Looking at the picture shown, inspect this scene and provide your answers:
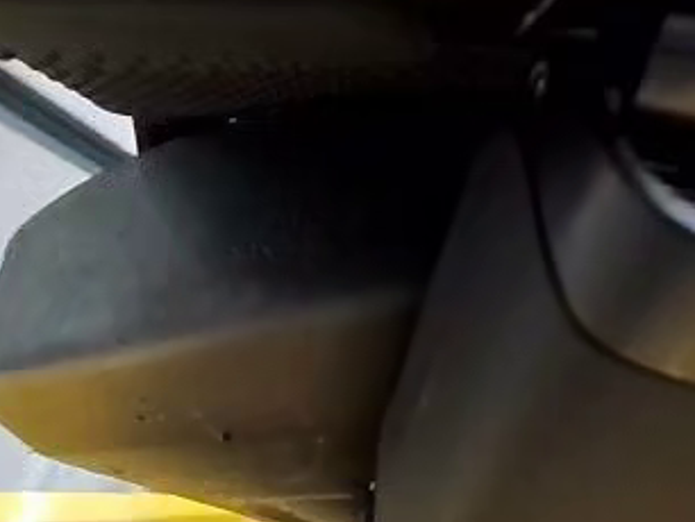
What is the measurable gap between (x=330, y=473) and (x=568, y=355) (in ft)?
0.15

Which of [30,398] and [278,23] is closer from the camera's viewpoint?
[278,23]

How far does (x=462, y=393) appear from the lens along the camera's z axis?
0.218 feet

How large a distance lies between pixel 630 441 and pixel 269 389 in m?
0.04

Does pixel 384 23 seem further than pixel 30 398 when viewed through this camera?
No

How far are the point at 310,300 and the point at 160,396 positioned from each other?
0.03m

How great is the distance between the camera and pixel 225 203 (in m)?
0.09

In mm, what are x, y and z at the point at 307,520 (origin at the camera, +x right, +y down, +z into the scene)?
(-6, 39, 104)

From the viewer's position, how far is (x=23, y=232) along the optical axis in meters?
0.11

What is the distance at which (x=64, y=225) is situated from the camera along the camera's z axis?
0.10 metres

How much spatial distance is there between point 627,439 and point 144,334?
0.06 m

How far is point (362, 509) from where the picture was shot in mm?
96

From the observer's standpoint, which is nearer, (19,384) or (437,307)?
(437,307)

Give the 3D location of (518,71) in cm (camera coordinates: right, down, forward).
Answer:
(1.6, -1.7, 6.3)

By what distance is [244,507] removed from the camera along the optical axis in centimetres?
10.4

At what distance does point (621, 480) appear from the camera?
2.49 inches

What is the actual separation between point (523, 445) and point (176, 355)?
0.140 feet

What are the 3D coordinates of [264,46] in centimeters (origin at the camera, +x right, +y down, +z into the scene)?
(-0.7, -1.9, 6.0)

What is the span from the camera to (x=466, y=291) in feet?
0.21

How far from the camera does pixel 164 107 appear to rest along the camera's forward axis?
3.19 inches
